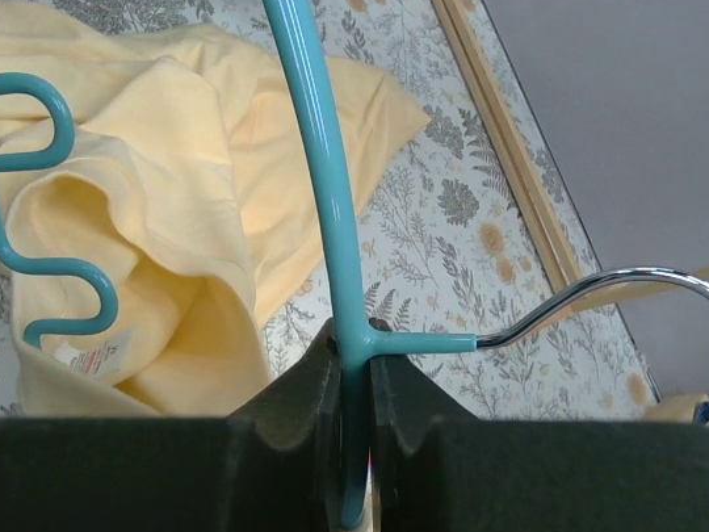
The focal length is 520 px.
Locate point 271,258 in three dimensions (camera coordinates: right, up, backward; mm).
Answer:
(-71, 7, -439)

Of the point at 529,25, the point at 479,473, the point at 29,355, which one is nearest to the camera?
the point at 479,473

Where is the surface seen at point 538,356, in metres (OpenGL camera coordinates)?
(0.211, -0.104, -0.587)

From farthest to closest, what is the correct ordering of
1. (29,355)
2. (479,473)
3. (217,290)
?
(217,290), (29,355), (479,473)

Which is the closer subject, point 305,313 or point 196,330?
point 196,330

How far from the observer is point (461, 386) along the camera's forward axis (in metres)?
0.517

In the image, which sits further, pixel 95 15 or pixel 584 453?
pixel 95 15

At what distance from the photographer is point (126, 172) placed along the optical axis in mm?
260

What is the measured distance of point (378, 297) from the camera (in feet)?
1.625

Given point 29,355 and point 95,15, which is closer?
point 29,355

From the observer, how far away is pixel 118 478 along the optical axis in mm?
32

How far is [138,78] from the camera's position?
35.3 centimetres

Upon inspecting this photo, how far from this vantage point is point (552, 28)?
693 mm

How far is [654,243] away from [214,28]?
583 mm

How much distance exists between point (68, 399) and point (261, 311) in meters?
0.279

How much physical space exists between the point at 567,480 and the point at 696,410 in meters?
0.745

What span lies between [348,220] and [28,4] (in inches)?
15.63

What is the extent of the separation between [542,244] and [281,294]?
1.157 ft

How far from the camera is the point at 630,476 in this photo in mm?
32

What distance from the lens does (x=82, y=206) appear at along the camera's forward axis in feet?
0.784

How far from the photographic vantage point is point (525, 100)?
0.723 meters

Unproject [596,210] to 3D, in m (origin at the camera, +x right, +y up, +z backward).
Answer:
(0.337, 0.077, -0.708)

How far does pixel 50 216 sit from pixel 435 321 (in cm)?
37.4
